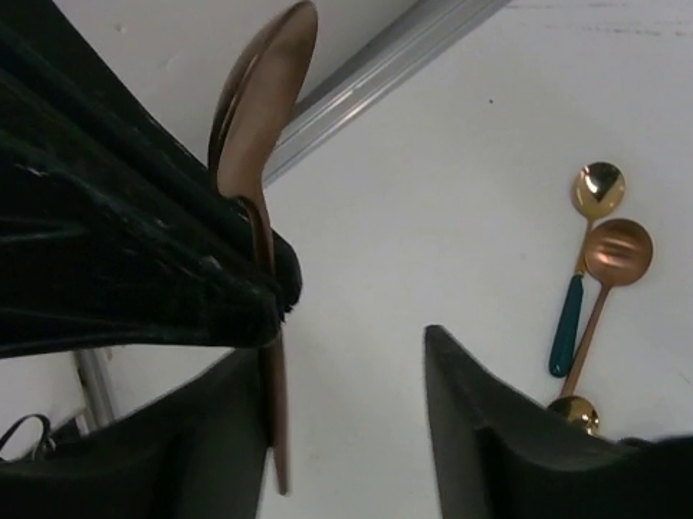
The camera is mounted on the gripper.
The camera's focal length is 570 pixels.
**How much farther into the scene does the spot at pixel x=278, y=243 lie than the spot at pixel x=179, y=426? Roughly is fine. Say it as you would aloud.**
twenty-six millimetres

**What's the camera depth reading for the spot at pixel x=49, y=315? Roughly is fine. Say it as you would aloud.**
one hundred nine millimetres

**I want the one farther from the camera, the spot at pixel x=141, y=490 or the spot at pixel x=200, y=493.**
the spot at pixel x=200, y=493

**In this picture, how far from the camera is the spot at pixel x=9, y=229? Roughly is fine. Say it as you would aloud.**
one hundred millimetres

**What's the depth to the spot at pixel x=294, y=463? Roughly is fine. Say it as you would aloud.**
four hundred seventy millimetres

